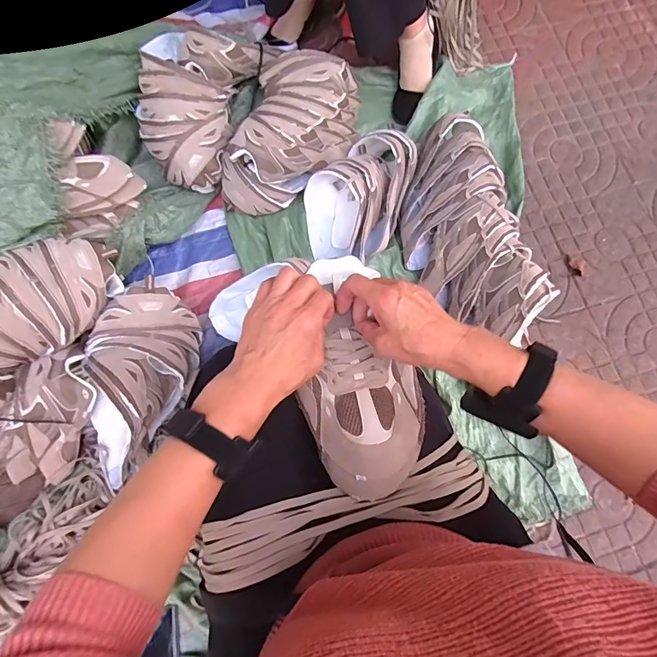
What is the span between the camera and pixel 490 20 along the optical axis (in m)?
1.033

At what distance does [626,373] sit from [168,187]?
41.82 inches

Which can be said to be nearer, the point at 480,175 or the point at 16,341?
the point at 16,341

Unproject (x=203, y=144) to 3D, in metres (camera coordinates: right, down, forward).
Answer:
(-0.244, -0.358, 0.795)

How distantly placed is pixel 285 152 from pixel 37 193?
40.1 cm

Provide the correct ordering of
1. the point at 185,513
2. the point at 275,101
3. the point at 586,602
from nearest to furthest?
the point at 586,602
the point at 185,513
the point at 275,101

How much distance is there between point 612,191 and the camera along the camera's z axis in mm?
968

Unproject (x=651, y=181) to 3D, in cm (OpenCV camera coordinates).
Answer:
(76.8, -35.1, 97.5)

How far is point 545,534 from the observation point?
30.53 inches

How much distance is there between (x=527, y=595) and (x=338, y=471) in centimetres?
23.3

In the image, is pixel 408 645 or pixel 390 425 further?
pixel 390 425

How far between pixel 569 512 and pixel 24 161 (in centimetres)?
110.9

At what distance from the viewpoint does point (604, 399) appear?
31.6cm

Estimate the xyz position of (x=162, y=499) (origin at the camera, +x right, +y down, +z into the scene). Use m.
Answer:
(-0.118, 0.121, 0.292)

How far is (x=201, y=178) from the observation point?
828mm

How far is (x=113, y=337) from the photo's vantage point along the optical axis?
2.217 feet

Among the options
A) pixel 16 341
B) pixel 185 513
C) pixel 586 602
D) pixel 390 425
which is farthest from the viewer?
pixel 16 341

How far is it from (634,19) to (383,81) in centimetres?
68.8

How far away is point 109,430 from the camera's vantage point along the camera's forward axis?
0.774 meters

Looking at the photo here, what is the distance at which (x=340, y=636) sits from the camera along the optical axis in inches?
8.67

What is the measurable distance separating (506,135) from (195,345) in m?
0.835

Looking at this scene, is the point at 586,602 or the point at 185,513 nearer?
the point at 586,602

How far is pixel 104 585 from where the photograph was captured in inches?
9.85
